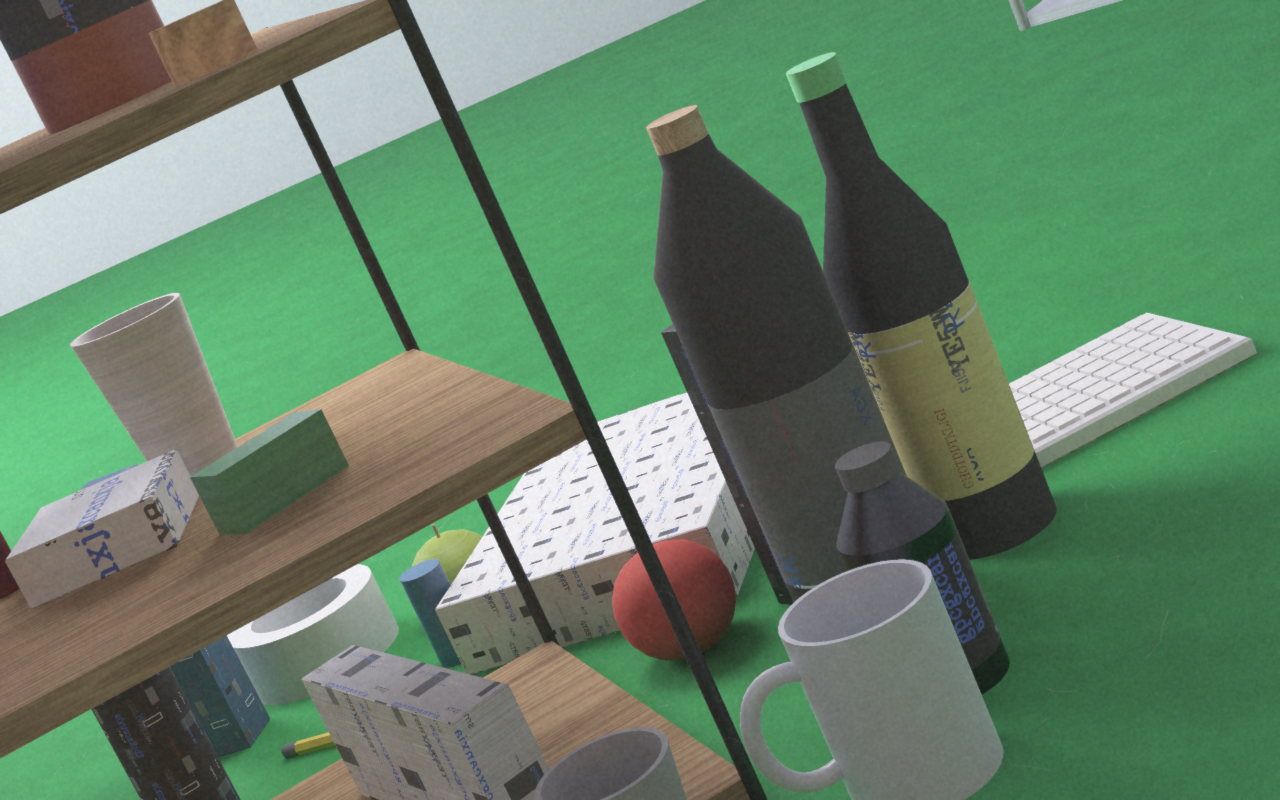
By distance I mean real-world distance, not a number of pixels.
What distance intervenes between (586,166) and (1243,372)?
6.252ft

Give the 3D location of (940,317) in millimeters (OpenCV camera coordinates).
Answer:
(169, -46, 1143)

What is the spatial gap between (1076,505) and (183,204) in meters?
3.588

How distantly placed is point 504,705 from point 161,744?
0.307 m

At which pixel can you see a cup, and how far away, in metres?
(158, 382), 1.118 metres

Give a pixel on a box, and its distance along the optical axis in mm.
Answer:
[425,729], 1052 mm

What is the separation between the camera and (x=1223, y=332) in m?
1.320

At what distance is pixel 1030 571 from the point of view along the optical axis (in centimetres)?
114.2

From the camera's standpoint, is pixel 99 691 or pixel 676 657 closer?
pixel 99 691

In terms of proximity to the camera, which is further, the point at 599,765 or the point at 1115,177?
the point at 1115,177

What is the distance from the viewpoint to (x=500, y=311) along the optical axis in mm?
2376

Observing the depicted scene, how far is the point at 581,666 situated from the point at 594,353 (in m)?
0.798

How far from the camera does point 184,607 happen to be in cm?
92.4

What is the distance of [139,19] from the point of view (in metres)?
0.999

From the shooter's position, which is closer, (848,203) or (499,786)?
(499,786)

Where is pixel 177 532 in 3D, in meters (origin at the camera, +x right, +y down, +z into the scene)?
(-0.237, 0.068, 1.041)

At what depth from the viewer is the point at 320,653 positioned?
142.7 centimetres

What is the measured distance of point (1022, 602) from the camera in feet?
3.640

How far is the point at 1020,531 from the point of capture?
1.179m
